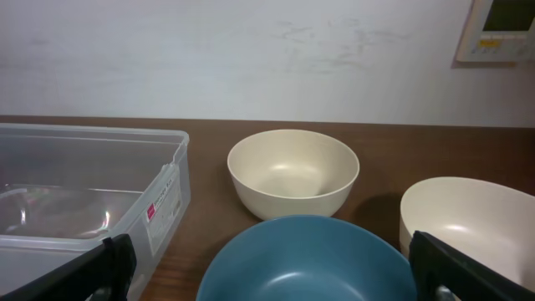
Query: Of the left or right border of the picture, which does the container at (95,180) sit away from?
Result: right
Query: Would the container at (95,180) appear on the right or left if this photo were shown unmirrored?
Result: left
